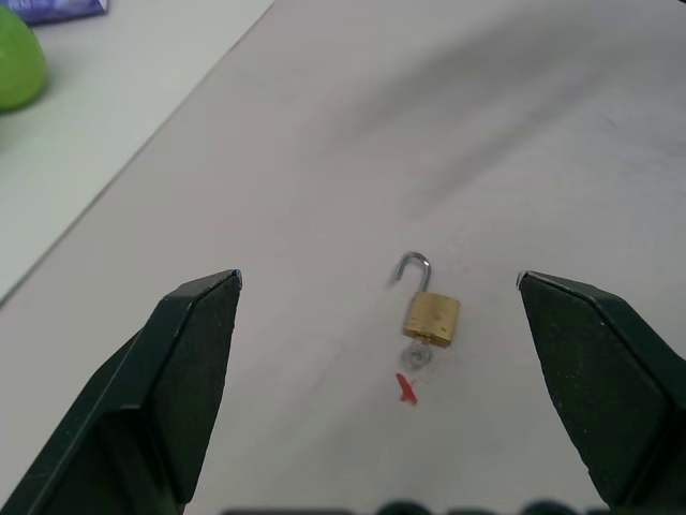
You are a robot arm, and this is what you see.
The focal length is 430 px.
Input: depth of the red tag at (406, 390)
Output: Around 0.183m
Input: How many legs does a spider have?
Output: A spider has eight legs.
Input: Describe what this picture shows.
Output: A brass padlock with its shackle open lies on a pale surface between two dark gripper fingers, with a small red piece near it and part of a green object at the upper left.
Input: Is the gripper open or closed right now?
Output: The gripper is open, with a wide gap between its two dark fingers.
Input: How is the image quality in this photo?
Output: Slightly soft and grainy, with muted lighting.
